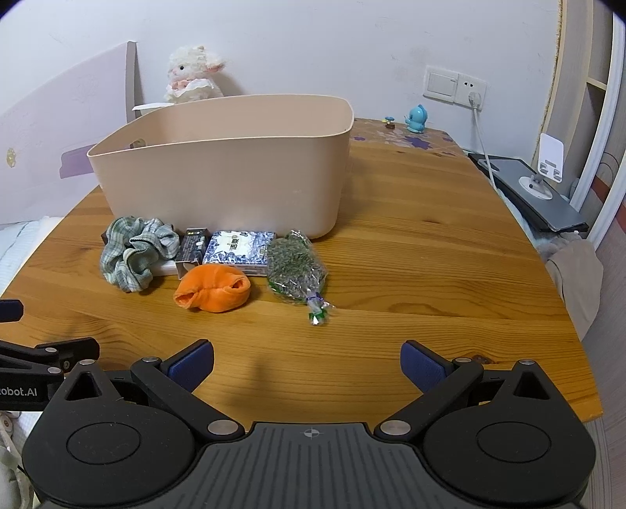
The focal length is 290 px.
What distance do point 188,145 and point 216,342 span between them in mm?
166

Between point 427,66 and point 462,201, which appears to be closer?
point 462,201

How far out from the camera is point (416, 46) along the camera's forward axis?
0.520 m

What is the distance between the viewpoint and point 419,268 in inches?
11.19

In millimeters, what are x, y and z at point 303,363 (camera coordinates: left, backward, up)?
(7, -210, -66)

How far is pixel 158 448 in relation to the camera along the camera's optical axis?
45mm

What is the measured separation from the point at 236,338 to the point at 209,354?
10.5 cm

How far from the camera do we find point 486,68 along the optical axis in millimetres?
516

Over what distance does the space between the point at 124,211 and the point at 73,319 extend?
0.135 m

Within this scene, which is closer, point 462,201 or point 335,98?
point 335,98

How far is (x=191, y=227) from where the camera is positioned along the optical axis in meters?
0.288

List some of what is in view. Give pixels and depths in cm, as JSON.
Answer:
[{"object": "limp orange cloth", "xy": [213, 291], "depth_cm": 23.2}]

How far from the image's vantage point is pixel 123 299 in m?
0.247

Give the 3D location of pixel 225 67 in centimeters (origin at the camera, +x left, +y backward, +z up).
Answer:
(22.8, -60.0, 54.1)

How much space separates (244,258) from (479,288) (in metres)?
0.235

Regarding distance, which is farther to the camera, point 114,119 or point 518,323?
point 114,119

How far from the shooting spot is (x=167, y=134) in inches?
15.14

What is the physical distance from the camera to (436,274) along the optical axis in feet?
0.914
